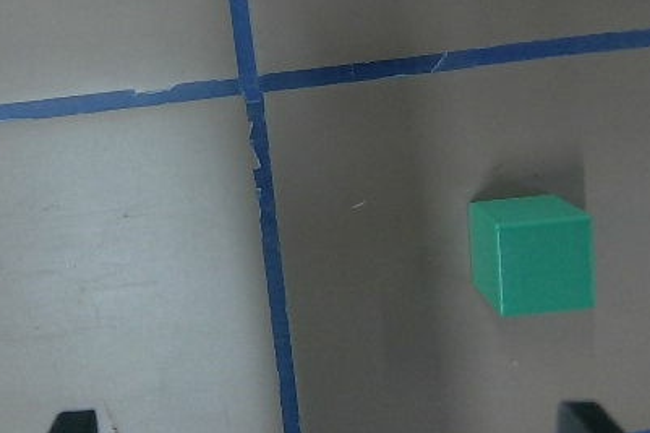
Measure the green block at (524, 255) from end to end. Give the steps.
True size: about 6.2 cm
Opposite edges: (472, 260), (592, 249)
Apparent size = sqrt((592 - 472)^2 + (260 - 249)^2) = 121 px
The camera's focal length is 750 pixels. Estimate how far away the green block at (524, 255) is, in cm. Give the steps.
Distance = focal length * true size / apparent size = 750 * 6.2 / 121 = 38.4 cm
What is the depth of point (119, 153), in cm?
41.5
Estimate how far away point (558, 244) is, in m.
0.376
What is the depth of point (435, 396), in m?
0.444
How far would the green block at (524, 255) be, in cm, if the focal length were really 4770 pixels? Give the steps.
Distance = focal length * true size / apparent size = 4770 * 6.2 / 121 = 244.4 cm
